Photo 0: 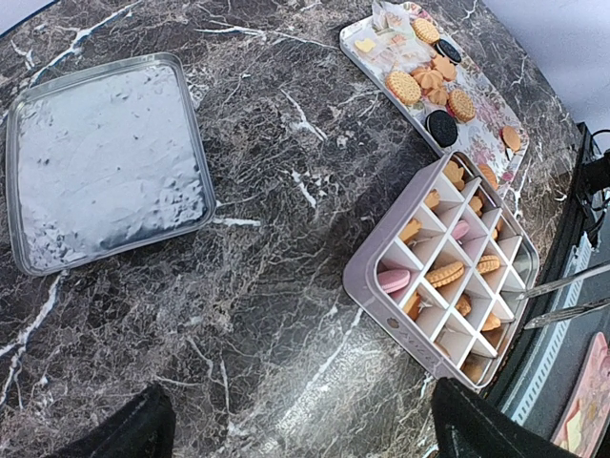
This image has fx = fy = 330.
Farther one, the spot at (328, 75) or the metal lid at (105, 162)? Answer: The spot at (328, 75).
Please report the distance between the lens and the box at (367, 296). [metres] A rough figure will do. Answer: Approx. 0.27 metres.
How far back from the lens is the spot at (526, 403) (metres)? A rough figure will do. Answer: Approx. 0.34 metres.
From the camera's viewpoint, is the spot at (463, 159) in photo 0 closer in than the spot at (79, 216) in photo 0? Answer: Nope.
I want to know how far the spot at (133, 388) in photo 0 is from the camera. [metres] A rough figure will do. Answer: Approx. 0.22 metres.
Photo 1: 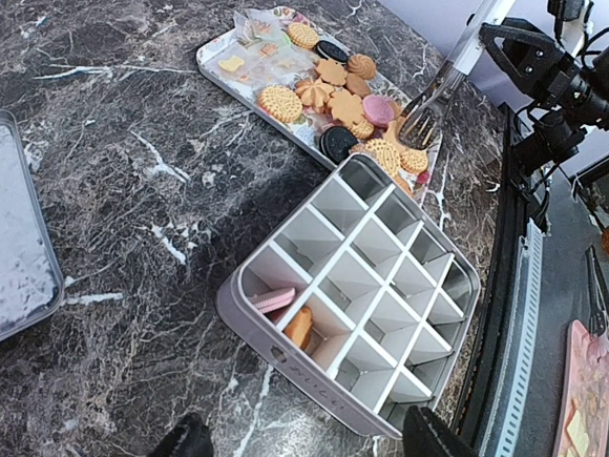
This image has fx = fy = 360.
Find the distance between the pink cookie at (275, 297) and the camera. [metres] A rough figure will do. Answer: Approx. 0.23 metres.
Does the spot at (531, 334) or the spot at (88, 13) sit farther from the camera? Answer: The spot at (531, 334).
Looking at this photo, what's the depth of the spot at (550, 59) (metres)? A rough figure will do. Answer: Approx. 0.27 metres.
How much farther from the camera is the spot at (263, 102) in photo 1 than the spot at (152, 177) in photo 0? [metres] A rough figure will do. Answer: 0.09 metres.
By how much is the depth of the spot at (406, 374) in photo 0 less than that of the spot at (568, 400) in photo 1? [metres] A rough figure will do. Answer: 0.10 metres.
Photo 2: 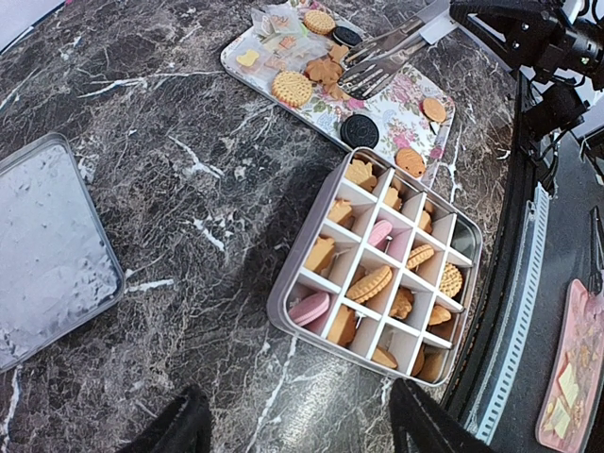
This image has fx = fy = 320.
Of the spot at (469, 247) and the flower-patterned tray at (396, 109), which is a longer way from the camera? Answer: The flower-patterned tray at (396, 109).
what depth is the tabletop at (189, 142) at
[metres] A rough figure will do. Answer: Approx. 0.31 metres.
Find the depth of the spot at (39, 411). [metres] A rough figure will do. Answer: Approx. 0.20 metres.
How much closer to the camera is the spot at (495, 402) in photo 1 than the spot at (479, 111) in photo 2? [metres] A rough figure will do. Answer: 0.14 metres.
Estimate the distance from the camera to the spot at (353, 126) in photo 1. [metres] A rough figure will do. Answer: Approx. 0.38 metres.
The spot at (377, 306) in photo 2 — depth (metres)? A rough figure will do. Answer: Approx. 0.28 metres.
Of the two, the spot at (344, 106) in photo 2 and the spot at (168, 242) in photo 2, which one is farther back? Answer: The spot at (344, 106) in photo 2.
